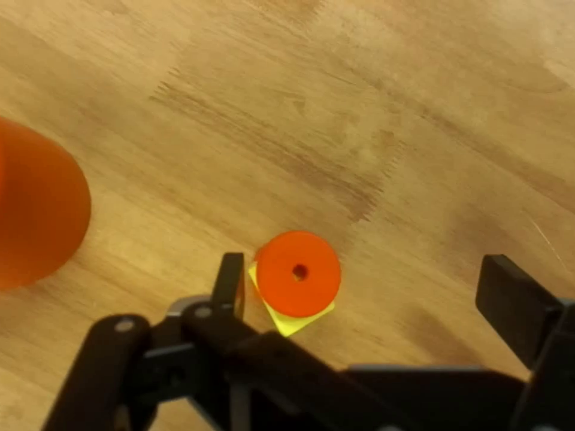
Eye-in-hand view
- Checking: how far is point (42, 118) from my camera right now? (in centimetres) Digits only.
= 21.5
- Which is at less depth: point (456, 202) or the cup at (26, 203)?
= cup at (26, 203)
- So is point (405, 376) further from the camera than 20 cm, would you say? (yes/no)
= No.
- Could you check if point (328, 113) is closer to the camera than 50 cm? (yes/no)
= Yes.
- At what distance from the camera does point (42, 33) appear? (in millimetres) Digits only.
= 219
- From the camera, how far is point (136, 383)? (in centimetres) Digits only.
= 9.7
